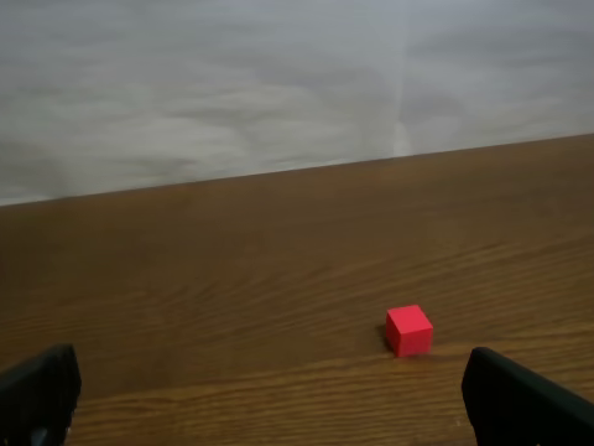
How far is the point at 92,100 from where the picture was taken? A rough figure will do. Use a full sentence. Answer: Judging by eye, the point at 92,100 is 55cm from the camera.
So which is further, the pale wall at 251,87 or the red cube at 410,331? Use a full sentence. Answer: Of the pale wall at 251,87 and the red cube at 410,331, the one farther from the camera is the pale wall.
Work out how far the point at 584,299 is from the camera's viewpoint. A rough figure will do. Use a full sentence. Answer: The point at 584,299 has a depth from the camera of 36cm.
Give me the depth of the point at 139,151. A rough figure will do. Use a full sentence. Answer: Looking through the camera, the point at 139,151 is about 60cm away.
